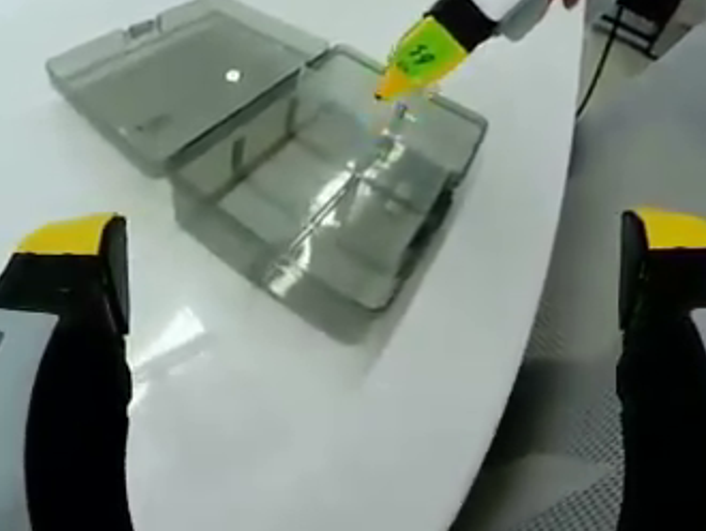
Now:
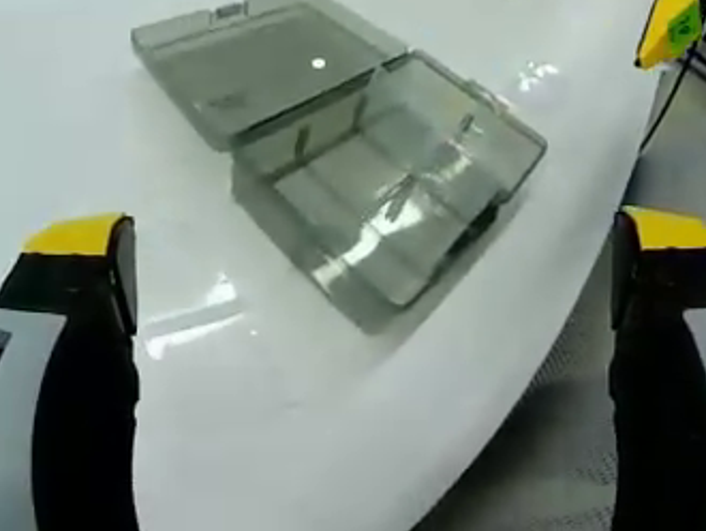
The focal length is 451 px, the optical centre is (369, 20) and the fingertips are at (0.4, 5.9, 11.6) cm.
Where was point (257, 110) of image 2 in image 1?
[187, 129]
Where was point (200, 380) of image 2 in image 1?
[177, 410]
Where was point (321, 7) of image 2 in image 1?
[234, 13]
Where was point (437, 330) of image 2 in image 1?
[414, 327]
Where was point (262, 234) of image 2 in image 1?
[214, 258]
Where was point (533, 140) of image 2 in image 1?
[472, 120]
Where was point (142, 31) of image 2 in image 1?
[57, 60]
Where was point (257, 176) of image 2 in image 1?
[199, 198]
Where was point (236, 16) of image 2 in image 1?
[149, 33]
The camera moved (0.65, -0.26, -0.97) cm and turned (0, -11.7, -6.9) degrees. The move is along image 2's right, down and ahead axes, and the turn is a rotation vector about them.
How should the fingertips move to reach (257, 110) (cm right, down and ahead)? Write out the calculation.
Match in image 1: (187, 129)
Lens distortion: too large to triangulate
Depth ≈ 24.8 cm
Right of the camera ≈ -6.4 cm
Down from the camera ≈ 5.1 cm
From the fingertips = (right, down, depth) - fingertips = (-6.4, 5.1, 24.8) - (0.4, 5.9, 11.6) = (-6.8, -0.8, 13.2) cm
Between the fingers? no
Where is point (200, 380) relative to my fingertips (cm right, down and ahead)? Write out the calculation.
Match in image 1: (177, 410)
Lens distortion: too large to triangulate
Depth ≈ 13.6 cm
Right of the camera ≈ -7.2 cm
Down from the camera ≈ 15.3 cm
From the fingertips = (right, down, depth) - fingertips = (-7.2, 15.3, 13.6) - (0.4, 5.9, 11.6) = (-7.6, 9.4, 2.0) cm
Between the fingers? no
